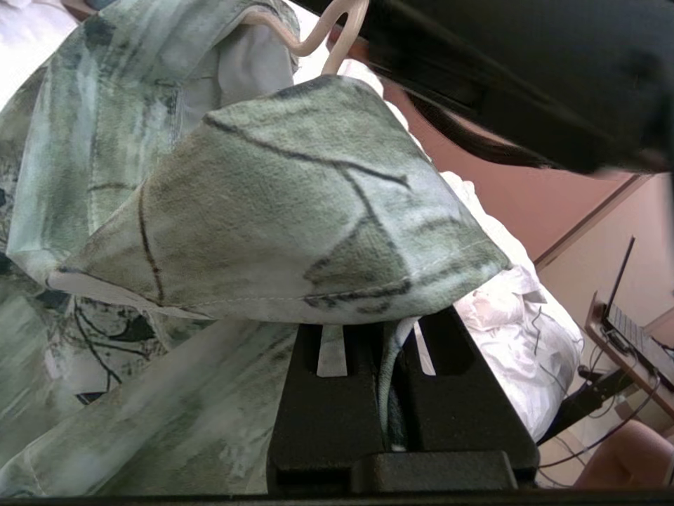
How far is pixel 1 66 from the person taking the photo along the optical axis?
2.325 ft

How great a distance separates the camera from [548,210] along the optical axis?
2.415 meters

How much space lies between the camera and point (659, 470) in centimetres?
127.5

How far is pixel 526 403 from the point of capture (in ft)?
3.384

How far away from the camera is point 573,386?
4.348ft

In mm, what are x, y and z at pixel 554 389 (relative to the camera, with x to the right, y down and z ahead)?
(550, 347, 1158)

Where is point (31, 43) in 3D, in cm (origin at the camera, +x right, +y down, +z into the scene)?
(-56.0, -38.5, 82.0)

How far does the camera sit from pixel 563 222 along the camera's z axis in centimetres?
243.4

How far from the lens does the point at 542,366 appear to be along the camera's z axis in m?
1.176

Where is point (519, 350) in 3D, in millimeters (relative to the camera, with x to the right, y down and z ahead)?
(446, 239, 1124)

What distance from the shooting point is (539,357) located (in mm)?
1206

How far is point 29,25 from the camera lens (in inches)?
34.00
